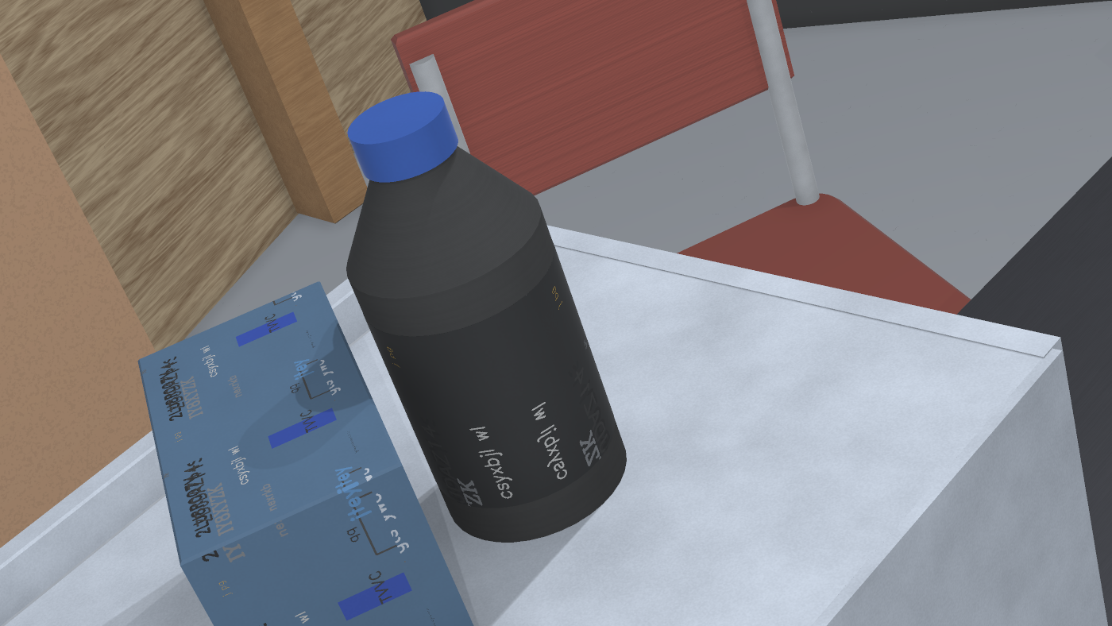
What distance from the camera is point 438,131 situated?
48.1 cm

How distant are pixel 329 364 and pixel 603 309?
0.159 meters

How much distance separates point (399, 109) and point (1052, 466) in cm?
24.3

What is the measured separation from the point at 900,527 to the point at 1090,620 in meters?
0.140

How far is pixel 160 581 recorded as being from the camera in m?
0.575

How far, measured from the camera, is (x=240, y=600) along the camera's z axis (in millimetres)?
453

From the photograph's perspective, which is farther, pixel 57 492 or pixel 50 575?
pixel 57 492

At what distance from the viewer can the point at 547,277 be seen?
50.3cm

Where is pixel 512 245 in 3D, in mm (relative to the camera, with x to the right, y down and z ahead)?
(-13, -20, 489)

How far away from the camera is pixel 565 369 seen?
0.514 m

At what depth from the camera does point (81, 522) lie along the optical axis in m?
0.658

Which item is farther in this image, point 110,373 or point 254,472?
point 110,373

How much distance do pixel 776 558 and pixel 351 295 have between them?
297 mm

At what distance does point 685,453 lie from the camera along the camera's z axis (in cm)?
54.8

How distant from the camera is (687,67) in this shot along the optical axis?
186.2 cm

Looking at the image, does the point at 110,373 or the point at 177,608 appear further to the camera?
the point at 110,373

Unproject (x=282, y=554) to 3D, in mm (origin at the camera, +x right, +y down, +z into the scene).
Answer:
(-74, 66, 451)
